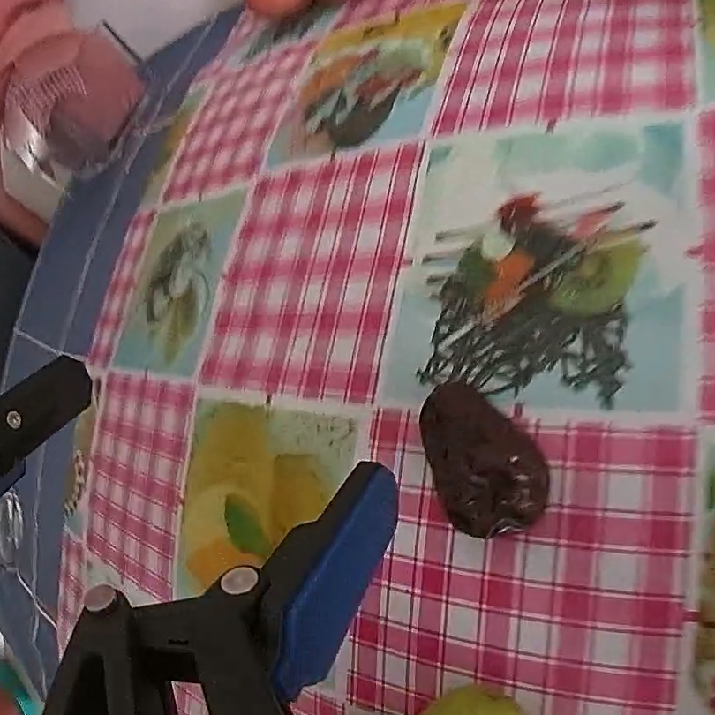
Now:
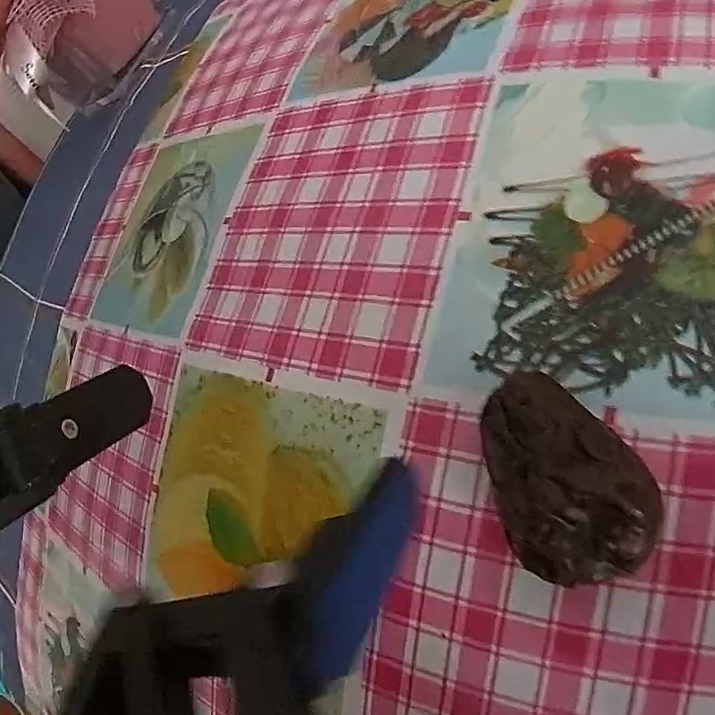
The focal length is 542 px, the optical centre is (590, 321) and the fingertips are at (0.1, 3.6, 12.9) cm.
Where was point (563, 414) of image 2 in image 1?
[472, 408]
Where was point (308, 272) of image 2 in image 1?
[292, 315]
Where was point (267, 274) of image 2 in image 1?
[260, 319]
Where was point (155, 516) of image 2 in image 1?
[183, 524]
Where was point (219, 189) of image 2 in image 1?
[214, 249]
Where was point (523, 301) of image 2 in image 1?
[453, 326]
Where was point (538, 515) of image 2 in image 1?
[453, 485]
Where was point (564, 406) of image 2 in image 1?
[473, 403]
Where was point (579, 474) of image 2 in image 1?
[480, 451]
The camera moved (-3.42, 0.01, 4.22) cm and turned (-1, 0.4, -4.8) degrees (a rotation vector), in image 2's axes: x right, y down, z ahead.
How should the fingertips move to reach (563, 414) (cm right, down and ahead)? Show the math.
Same point in image 1: (472, 408)
Lens distortion: small
Corrected for the turn = (472, 408) rotated by (1, -0.4, 4.8) degrees = (462, 388)
Parallax in x = 462 - 563 = -101 px
Pixels from centre = 462 - 590 = -128 px
Depth = (focal length · move right - pixels from centre · move ahead) / parallax = (542 · (-3.42) - (-128) · 4.22) / (-101) = (-1853.64 - (-540.16)) / (-101) = -1313.48 / (-101) = 13.0 cm
Right of the camera = (x - centre x) · depth / focal length = (563 - 590) · 13.0 / 542 = -0.6 cm
Down from the camera = (y - centre y) · depth / focal length = (414 - 321) · 13.0 / 542 = 2.2 cm
Offset = (right, down, depth) - fingertips = (-0.6, 2.2, 13.0) - (0.1, 3.6, 12.9) = (-0.7, -1.4, 0.1) cm
If I closed now, would that point be between the fingertips? maybe
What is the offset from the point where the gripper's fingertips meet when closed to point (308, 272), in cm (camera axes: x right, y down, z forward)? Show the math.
Same point in image 1: (292, 315)
Lens distortion: too large to triangulate
Depth by eye ≈ 18.6 cm
Right of the camera ≈ -10.7 cm
Down from the camera ≈ -1.9 cm
Offset = (right, down, depth) - fingertips = (-10.7, -1.9, 18.6) - (0.1, 3.6, 12.9) = (-10.8, -5.5, 5.7) cm
If I closed now, would that point be between the fingertips? no
